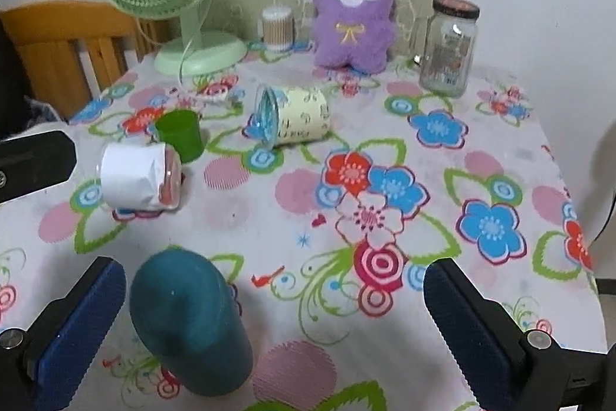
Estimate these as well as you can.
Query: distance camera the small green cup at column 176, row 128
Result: I'd estimate 41.9 centimeters.
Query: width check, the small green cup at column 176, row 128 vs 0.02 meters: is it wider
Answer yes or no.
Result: yes
